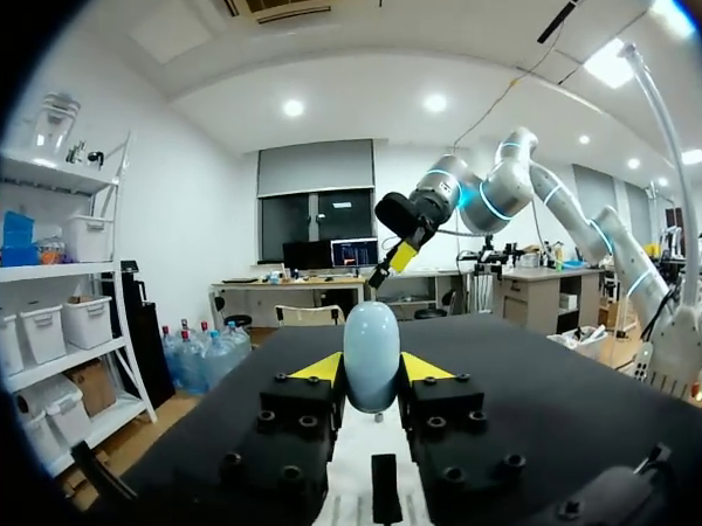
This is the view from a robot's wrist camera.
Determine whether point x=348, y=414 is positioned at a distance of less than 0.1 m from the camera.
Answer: No
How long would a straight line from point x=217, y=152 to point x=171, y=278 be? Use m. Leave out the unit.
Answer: 1.59
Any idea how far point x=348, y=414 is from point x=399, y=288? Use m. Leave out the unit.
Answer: 2.64
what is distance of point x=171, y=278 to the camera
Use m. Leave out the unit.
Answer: 1.78
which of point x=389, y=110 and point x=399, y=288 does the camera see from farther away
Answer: point x=399, y=288
